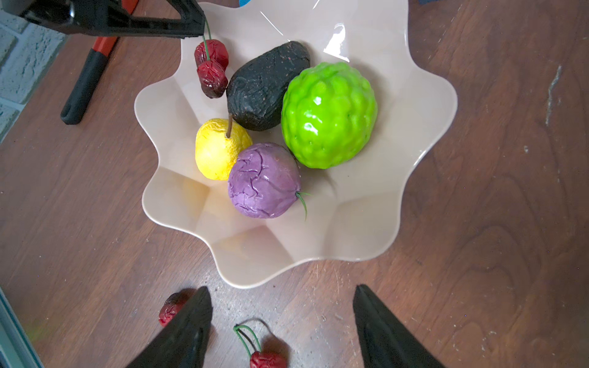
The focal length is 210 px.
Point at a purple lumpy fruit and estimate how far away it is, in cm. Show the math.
Pixel: (264, 177)
Opposite edges: (264, 143), (264, 218)
Size in the image = 218 - 143 = 75 px
Physical size ≈ 5.5 cm
Depth = focal length × physical size / size in the image = 210 × 5.5 / 75 = 15.4 cm
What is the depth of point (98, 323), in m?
0.24
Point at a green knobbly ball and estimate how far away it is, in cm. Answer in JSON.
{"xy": [330, 110], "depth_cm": 13.4}
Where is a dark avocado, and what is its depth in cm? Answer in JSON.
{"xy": [258, 83], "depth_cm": 17.5}
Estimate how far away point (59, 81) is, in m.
0.34
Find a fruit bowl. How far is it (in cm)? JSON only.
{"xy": [352, 31], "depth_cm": 17.8}
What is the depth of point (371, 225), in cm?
13.8
